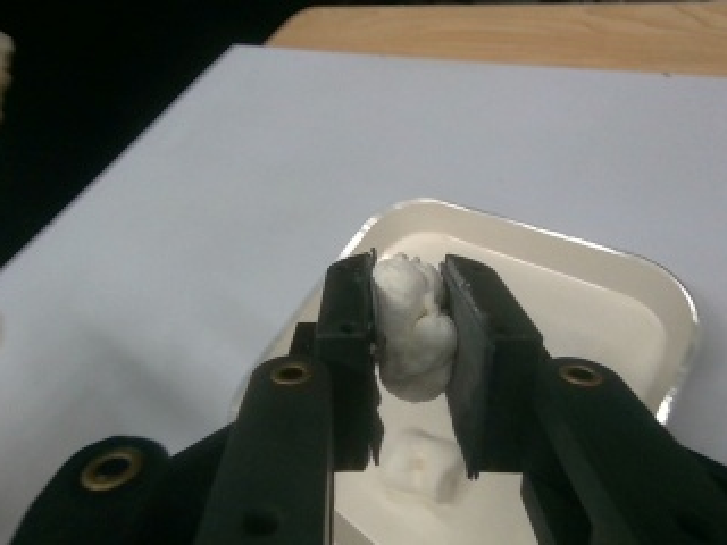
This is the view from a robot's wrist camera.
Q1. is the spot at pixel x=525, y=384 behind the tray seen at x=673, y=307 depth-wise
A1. Nope

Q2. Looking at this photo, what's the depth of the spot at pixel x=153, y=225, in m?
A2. Around 0.363 metres

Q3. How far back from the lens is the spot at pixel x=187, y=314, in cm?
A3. Around 29.4 centimetres

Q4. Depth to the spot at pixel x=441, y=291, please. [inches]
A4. Around 4.0 inches

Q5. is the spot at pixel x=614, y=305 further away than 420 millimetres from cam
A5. Nope

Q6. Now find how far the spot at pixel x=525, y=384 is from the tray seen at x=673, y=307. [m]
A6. Around 0.137 metres

